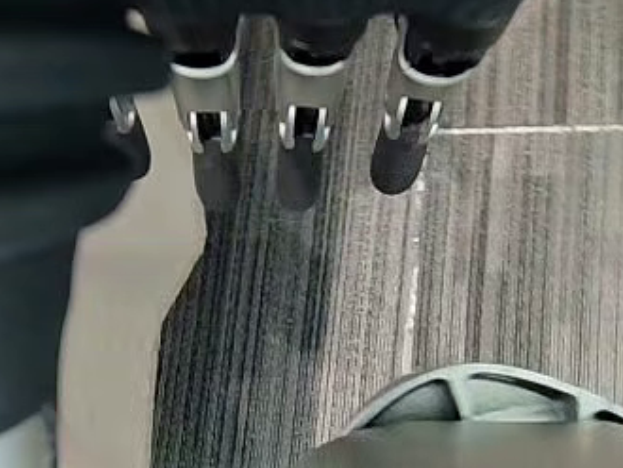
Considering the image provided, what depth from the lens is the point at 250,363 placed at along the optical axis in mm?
555

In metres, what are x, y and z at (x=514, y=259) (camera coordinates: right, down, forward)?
(0.187, 0.026, 0.550)

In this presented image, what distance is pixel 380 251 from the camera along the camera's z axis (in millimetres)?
573

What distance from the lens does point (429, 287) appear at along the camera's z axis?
1.818 ft

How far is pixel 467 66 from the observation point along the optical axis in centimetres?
13.0

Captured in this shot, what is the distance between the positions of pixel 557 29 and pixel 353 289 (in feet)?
1.027

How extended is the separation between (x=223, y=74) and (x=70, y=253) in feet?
0.280

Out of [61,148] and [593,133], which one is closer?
[61,148]

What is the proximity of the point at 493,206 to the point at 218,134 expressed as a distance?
0.458 metres

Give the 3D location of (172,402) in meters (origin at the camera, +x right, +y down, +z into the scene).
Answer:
(-0.142, 0.171, 0.555)

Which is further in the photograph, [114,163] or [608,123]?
[608,123]

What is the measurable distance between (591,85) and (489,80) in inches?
3.54

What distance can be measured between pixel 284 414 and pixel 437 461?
15.93 inches

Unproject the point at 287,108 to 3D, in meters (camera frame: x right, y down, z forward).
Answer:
(-0.007, -0.033, 0.165)

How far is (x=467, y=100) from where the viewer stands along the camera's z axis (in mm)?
603

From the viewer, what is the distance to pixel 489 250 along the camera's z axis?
1.824 ft

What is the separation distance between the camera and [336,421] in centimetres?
52.7

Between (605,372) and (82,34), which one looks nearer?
(82,34)

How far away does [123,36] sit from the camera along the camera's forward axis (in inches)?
2.23

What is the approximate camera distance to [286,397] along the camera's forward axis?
21.25 inches

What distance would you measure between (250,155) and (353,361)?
24.6 cm
